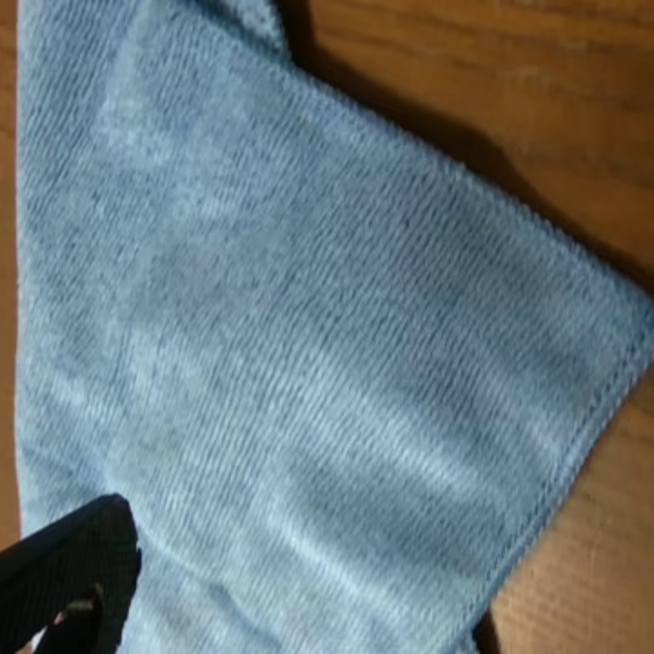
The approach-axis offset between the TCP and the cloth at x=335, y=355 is 2.4 inches.
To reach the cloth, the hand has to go left.
